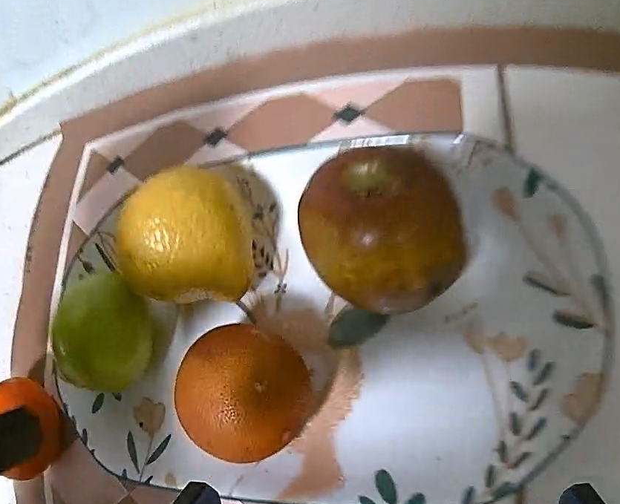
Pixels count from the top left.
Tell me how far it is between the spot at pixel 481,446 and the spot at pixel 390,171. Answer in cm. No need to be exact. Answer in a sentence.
The spot at pixel 481,446 and the spot at pixel 390,171 sit about 11 centimeters from each other.

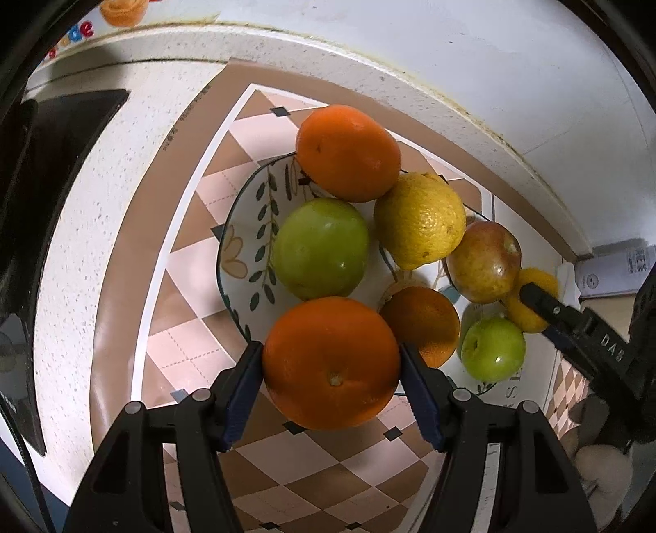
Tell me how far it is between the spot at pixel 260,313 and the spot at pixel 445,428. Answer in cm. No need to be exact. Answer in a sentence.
The spot at pixel 260,313 and the spot at pixel 445,428 sit about 11 centimeters from each other.

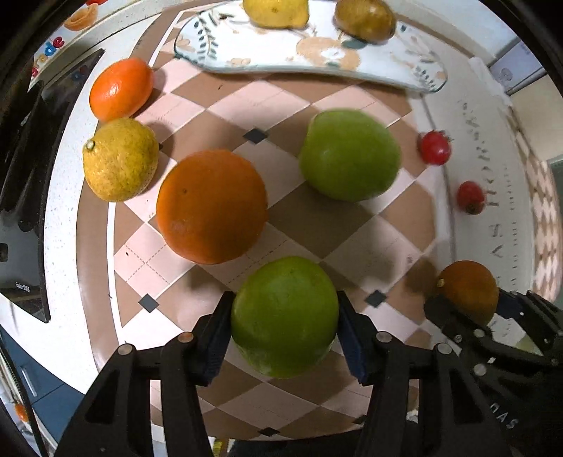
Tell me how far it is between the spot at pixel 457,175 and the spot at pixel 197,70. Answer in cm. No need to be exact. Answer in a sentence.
The spot at pixel 457,175 and the spot at pixel 197,70 sit about 26 centimeters from each other.

